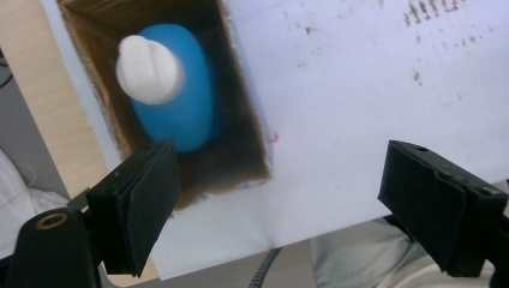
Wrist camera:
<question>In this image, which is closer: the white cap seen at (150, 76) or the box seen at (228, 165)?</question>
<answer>The white cap.</answer>
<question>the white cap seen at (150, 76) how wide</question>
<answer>3.3 cm.</answer>
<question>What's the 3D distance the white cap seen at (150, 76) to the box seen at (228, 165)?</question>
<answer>8.1 cm.</answer>
